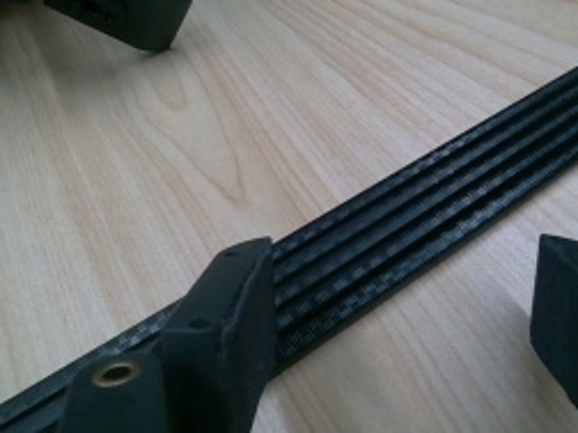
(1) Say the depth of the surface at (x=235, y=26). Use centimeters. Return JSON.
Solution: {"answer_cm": 19.1}
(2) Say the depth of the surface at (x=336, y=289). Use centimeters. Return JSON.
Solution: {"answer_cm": 11.5}
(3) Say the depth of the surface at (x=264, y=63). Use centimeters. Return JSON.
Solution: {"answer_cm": 17.5}
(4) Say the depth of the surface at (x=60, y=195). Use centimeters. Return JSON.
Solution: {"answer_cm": 16.0}
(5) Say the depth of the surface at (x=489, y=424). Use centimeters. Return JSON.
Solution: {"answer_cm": 9.2}
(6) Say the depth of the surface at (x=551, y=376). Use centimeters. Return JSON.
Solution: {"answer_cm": 9.4}
